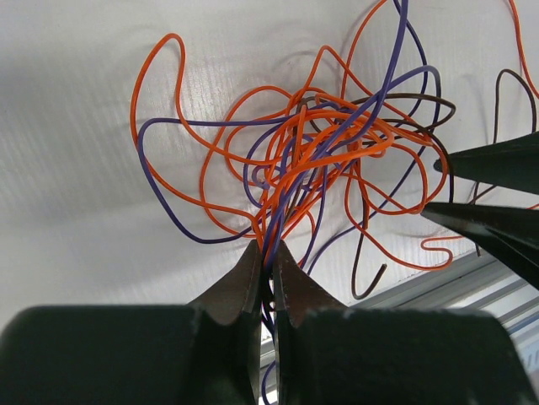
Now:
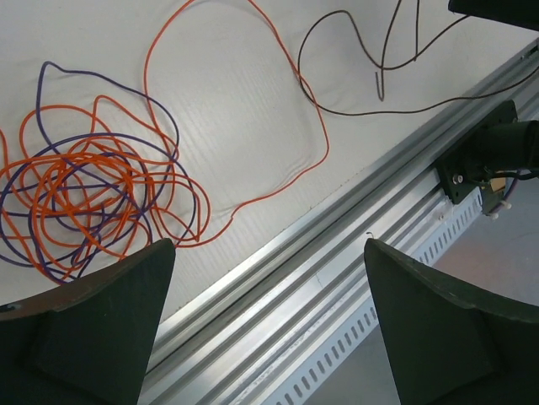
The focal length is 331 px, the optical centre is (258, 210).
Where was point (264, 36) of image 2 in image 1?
[490, 20]
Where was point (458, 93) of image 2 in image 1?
out of view
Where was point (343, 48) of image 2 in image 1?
out of view
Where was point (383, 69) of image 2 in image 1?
out of view
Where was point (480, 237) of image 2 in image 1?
out of view
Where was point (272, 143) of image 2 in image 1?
hidden
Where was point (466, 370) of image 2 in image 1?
on the gripper
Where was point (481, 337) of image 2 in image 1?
on the gripper
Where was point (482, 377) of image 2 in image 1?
on the gripper
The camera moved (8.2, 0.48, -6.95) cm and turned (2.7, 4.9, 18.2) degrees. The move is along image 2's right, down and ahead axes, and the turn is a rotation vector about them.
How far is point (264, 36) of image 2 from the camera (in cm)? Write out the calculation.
Same point in image 1: (490, 20)
Lens distortion: too large to triangulate
Depth by eye ≈ 28.9 cm
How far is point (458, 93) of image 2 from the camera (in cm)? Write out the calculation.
Same point in image 1: out of view, so can't triangulate
Depth by eye ≈ 42.8 cm
